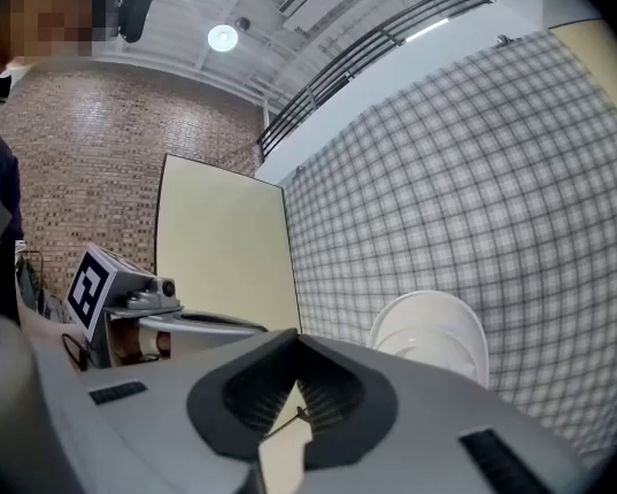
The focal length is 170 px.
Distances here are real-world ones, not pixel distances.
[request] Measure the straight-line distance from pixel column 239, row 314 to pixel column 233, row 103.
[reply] 3961 mm
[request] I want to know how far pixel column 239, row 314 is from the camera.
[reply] 910 mm
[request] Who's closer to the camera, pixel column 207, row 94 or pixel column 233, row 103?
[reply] pixel column 207, row 94
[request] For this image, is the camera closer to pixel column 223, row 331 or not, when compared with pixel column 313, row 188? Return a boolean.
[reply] true
